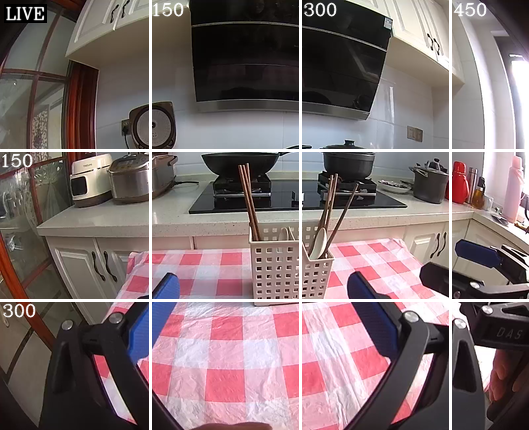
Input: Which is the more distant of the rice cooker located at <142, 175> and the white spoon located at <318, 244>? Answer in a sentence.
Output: Looking at the rice cooker located at <142, 175> and the white spoon located at <318, 244>, the one further back is the rice cooker.
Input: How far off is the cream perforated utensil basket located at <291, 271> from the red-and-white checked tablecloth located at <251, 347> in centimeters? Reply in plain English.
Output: Straight-line distance, the red-and-white checked tablecloth located at <251, 347> to the cream perforated utensil basket located at <291, 271>: 14.8 cm.
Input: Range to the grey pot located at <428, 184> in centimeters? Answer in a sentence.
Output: The scene depth at the grey pot located at <428, 184> is 72.4 cm.
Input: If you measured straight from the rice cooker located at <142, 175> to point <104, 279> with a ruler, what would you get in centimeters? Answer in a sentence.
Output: Point <104, 279> lies at a distance from the rice cooker located at <142, 175> of about 43.7 cm.
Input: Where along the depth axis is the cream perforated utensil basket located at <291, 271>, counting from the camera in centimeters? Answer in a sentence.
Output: The depth of the cream perforated utensil basket located at <291, 271> is 34.4 cm.
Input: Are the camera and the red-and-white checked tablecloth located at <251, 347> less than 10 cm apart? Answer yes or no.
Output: no
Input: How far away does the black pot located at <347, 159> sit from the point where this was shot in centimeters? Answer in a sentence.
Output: The distance between the lens and the black pot located at <347, 159> is 73.2 cm.
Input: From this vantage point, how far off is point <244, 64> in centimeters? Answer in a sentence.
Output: Relative to the camera, point <244, 64> sits at a depth of 70.7 cm.
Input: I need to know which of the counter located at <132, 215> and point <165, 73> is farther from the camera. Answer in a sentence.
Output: Measured from the camera, the farther of the counter located at <132, 215> and point <165, 73> is point <165, 73>.
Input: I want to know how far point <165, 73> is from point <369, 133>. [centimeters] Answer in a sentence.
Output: The direct distance between point <165, 73> and point <369, 133> works out to 125.6 cm.
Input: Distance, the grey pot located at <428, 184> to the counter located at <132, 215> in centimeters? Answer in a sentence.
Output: A straight line from the grey pot located at <428, 184> to the counter located at <132, 215> would be 123.6 cm long.
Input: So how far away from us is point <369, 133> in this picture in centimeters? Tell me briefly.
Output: Point <369, 133> lies at roughly 106.8 cm from the camera.
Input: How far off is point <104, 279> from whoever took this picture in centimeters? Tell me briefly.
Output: The camera sees point <104, 279> at a depth of 58.5 cm.
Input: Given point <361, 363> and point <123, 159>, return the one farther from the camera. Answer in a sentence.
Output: Between point <123, 159> and point <361, 363>, the one that lies farther from the camera is point <123, 159>.
